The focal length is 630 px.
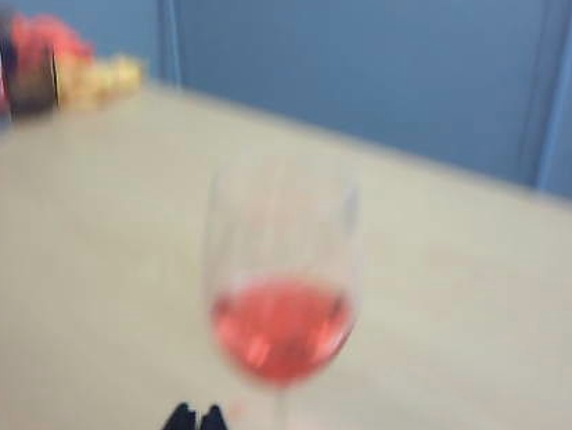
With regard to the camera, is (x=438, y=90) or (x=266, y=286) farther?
(x=438, y=90)

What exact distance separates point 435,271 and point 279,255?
0.34 m

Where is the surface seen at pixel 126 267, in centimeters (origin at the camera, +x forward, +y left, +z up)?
(58.6, 14.9, -4.9)

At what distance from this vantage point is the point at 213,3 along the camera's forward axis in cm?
242.3

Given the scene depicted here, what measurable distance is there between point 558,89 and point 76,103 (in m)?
1.37

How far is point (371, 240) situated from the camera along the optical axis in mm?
637

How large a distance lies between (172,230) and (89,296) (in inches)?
5.02

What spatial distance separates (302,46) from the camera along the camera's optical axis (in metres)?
2.24

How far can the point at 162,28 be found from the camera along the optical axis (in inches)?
100.01

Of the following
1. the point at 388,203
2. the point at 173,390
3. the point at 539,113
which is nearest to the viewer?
the point at 173,390

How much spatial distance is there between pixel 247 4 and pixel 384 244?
1890 millimetres

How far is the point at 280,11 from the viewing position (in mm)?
2243

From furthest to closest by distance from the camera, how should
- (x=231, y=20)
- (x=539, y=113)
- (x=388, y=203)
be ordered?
(x=231, y=20) → (x=539, y=113) → (x=388, y=203)

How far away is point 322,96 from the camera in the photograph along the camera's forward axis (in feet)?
7.48

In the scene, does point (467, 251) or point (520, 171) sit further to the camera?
point (520, 171)

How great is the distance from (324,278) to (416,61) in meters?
1.84

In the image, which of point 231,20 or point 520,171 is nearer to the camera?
point 520,171

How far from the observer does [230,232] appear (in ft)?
0.97

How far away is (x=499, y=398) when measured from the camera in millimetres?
453

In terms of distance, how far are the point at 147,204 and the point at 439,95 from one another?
1510mm

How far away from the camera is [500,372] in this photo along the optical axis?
1.560 feet

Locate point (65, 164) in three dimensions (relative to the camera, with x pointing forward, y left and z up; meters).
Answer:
(0.790, 0.280, 0.064)

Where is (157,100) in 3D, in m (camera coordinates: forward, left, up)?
(1.023, 0.212, 0.188)
